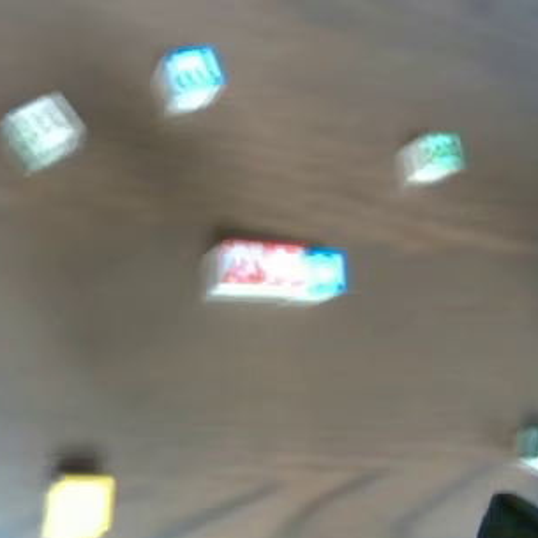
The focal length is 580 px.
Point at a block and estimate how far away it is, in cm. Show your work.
Location: (43, 129)
Opposite edges: (26, 104), (59, 160)
Size in the image = sqrt((59 - 26)**2 + (160 - 104)**2) = 65 px
Actual size ~ 3.9 cm
Distance = focal length * actual size / size in the image = 580 * 3.9 / 65 = 34.8 cm
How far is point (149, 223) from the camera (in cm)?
39.9
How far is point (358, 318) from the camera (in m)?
0.444
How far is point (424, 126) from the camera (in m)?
0.506
